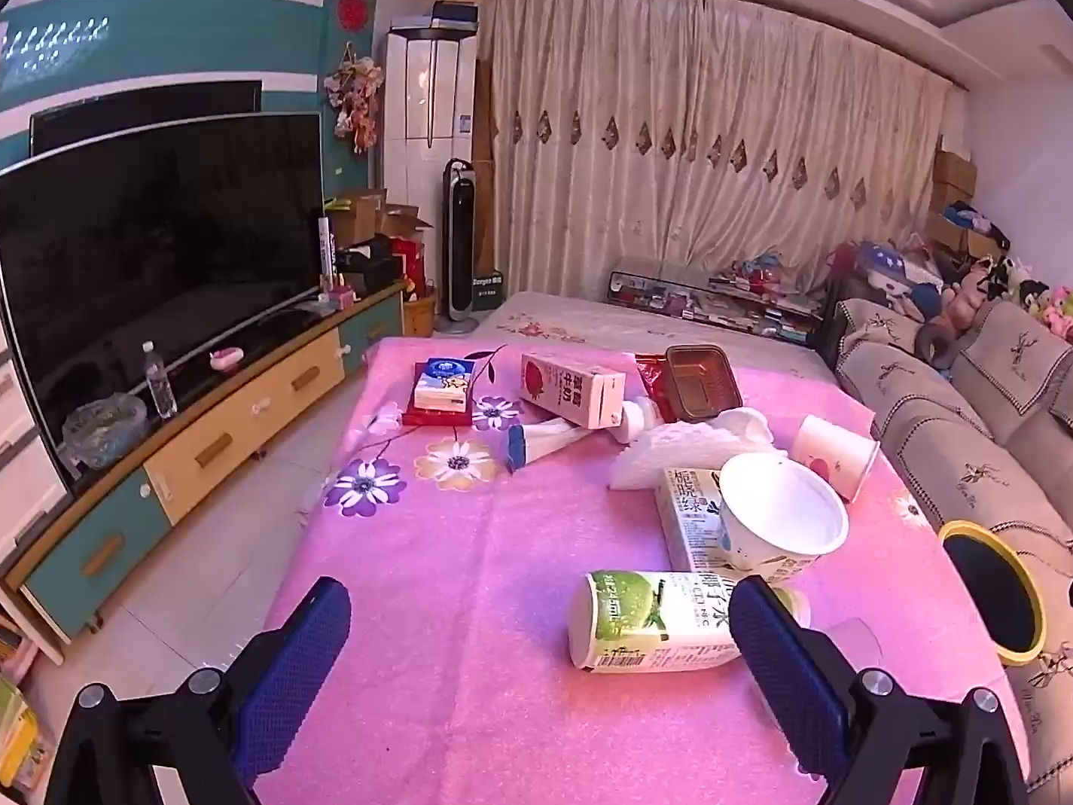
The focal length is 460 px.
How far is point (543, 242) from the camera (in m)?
2.837
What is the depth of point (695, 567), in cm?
31.4
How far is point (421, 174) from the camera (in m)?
2.228
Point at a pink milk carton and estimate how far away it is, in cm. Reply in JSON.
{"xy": [584, 393], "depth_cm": 45.2}
